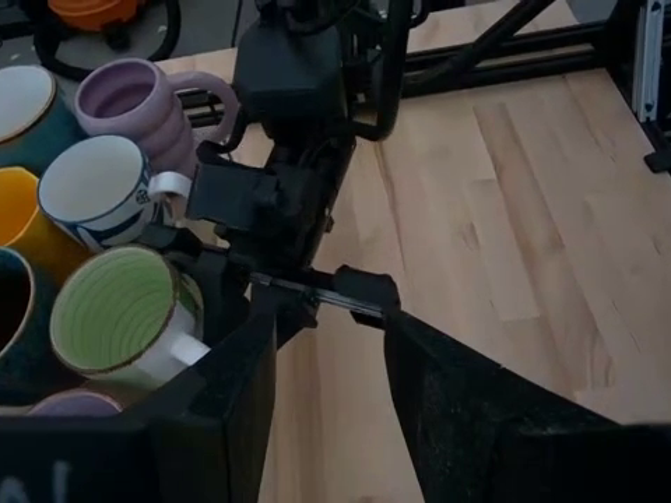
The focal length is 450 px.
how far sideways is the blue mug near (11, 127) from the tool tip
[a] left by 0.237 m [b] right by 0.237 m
a
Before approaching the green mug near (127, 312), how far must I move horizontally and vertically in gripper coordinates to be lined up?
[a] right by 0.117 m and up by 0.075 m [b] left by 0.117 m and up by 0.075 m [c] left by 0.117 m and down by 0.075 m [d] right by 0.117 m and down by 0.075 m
c
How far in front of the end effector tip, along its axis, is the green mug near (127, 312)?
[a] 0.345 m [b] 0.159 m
b
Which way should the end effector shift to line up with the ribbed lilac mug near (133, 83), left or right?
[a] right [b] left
b
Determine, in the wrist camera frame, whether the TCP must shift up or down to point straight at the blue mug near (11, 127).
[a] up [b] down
a
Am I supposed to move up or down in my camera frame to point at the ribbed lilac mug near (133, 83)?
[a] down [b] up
b
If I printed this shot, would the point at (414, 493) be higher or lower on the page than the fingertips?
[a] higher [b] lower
b
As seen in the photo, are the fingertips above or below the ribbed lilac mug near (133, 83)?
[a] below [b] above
a
